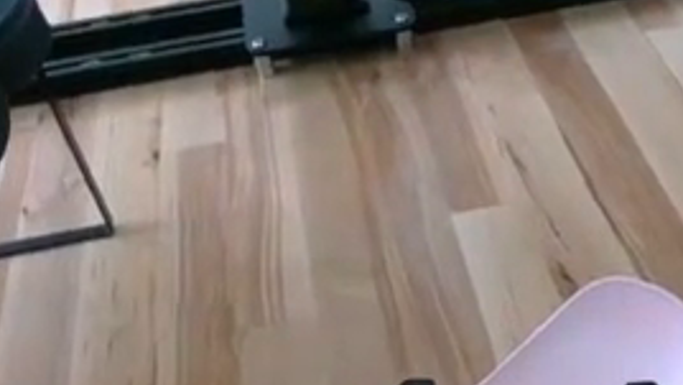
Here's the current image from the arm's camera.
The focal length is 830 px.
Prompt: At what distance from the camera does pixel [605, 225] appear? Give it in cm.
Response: Pixel [605, 225] sits about 48 cm away.

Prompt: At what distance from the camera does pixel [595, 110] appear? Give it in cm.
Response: Pixel [595, 110] sits about 56 cm away.

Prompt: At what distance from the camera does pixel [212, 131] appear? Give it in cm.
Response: Pixel [212, 131] sits about 61 cm away.

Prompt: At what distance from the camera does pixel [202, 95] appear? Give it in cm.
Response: Pixel [202, 95] sits about 65 cm away.

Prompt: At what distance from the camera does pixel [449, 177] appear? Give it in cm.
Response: Pixel [449, 177] sits about 54 cm away.

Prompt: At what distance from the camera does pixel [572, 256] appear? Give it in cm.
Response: Pixel [572, 256] sits about 47 cm away.

